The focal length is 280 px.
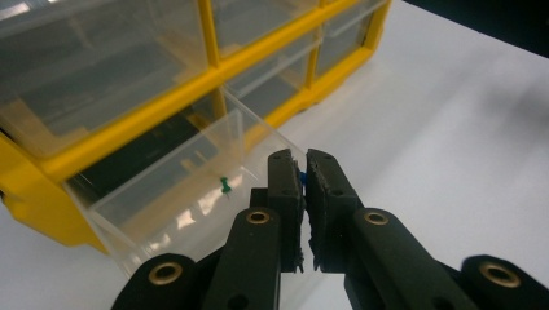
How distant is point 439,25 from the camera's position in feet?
1.515

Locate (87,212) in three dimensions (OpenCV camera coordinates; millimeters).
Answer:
(-103, 32, 153)

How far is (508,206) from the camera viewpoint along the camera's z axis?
277 mm

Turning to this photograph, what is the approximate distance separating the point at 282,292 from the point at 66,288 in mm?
175

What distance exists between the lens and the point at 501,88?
0.376 metres

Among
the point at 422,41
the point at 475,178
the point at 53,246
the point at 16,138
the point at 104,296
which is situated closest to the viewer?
the point at 16,138

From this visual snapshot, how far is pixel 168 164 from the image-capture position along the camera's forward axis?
18.4 centimetres

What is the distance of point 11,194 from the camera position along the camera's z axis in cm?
13.5

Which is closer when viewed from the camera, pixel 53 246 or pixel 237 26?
pixel 237 26

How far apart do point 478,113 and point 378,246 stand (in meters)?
0.377

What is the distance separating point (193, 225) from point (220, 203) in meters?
0.032

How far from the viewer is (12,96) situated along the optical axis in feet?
0.403

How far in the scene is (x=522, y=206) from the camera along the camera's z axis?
27.8 cm

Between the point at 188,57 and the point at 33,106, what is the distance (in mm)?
85

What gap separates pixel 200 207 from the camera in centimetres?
26.6

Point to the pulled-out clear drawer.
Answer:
[196, 194]

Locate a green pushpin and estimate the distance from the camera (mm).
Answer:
(227, 187), 247 mm

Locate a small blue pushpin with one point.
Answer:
[304,175]

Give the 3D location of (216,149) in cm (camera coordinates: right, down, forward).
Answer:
(-4.4, -0.5, 21.6)

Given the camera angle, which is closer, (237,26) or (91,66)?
(91,66)
